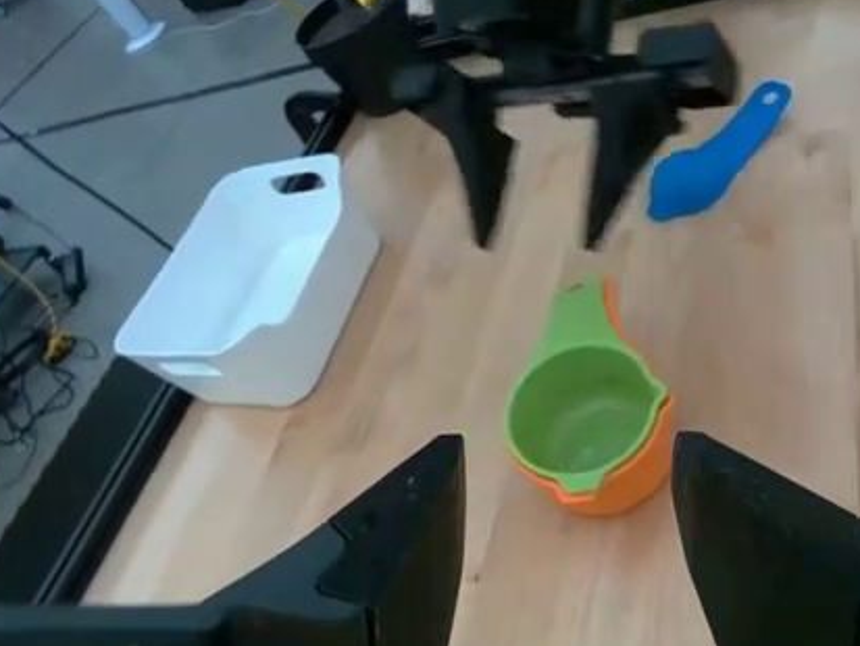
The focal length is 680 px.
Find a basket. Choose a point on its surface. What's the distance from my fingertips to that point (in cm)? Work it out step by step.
Where the fingertips would meet: at (571, 472), depth: about 11.0 cm
Basket: at (244, 286), depth: about 59.0 cm
Ahead = object depth - fingertip depth = 59.0 - 11.0 = 48.0 cm
Right of the fingertips: about -24.2 cm
Down from the fingertips: about -7.9 cm
Straight-line distance = sqrt(ahead^2 + right^2 + down^2) = sqrt(48.0^2 + (-24.2)^2 + (-7.9)^2) = 54.3 cm
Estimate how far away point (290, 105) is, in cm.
74.2
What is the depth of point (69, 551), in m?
0.472
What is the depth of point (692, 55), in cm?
28.1
